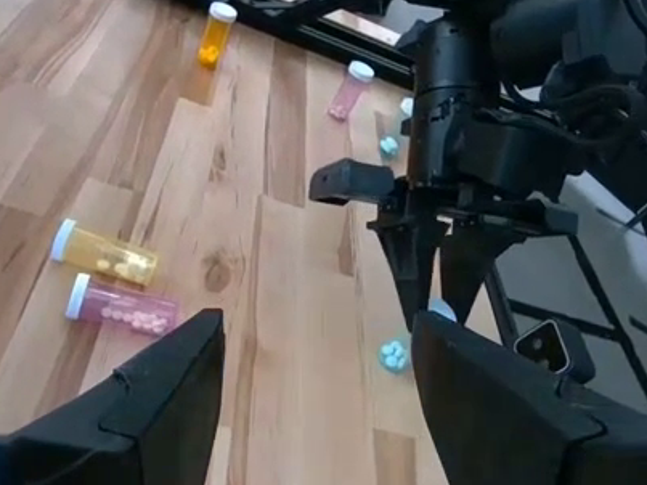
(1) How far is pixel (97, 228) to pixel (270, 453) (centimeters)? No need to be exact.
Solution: 19 centimeters
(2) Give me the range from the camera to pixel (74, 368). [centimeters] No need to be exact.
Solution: 28 centimeters
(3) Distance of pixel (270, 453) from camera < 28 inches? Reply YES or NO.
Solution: YES
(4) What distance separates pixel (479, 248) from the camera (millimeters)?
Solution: 329 millimeters
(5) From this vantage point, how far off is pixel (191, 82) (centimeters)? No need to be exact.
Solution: 52 centimeters
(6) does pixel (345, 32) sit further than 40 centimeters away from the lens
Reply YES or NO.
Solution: YES
